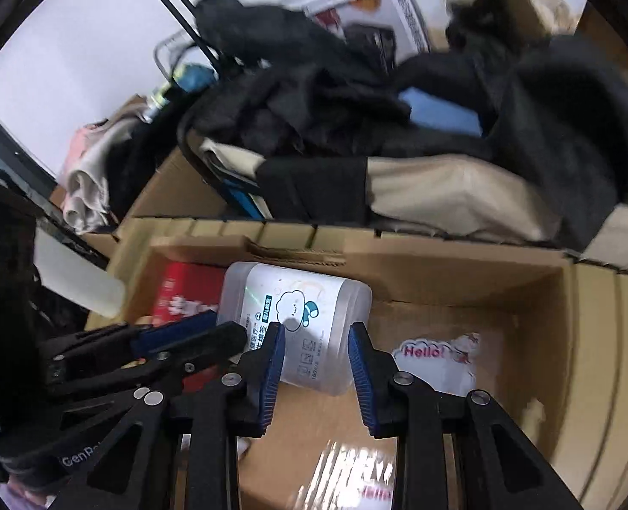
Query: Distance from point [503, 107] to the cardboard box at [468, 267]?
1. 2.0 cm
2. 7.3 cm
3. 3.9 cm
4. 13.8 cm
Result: 4.
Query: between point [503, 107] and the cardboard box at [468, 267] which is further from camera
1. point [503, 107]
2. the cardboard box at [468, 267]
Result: 1.
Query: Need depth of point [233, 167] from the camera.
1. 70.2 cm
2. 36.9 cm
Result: 2.
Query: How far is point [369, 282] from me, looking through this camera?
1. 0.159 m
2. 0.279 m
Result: 1.
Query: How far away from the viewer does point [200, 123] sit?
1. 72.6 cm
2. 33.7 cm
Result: 2.
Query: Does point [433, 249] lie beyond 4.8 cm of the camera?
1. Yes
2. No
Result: 1.
